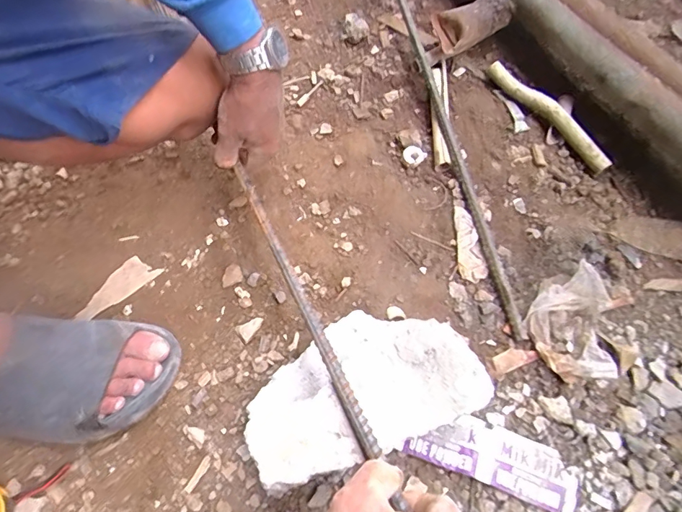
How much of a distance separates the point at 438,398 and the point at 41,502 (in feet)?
1.26

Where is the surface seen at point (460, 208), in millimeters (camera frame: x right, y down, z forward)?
(146, -58, 545)

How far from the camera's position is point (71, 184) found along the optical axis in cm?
60.5

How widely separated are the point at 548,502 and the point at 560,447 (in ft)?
0.17

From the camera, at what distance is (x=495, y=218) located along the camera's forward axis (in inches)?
21.96

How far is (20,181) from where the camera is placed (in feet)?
1.99

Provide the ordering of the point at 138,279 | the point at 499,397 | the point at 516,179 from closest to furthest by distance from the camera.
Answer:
the point at 499,397 → the point at 138,279 → the point at 516,179

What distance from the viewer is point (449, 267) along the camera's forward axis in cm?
52.1

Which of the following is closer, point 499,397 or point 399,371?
point 399,371

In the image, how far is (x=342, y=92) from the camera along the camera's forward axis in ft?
2.20

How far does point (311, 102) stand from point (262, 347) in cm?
38.0

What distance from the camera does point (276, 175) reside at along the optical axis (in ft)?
1.96

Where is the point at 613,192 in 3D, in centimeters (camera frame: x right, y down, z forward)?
(35.4, -8.3, 57.8)

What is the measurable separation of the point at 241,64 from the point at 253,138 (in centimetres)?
7.5

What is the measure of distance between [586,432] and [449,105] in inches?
18.08

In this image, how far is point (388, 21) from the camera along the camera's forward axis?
0.78 metres

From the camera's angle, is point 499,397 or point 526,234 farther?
point 526,234

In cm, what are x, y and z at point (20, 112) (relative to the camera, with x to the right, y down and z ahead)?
(-27.2, -12.1, 37.8)

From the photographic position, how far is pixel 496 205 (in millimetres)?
568

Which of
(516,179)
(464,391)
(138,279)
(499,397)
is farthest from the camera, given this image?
(516,179)

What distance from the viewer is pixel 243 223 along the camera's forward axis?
1.847 feet

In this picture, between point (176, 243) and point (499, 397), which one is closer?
point (499, 397)

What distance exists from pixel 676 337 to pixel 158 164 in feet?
2.19
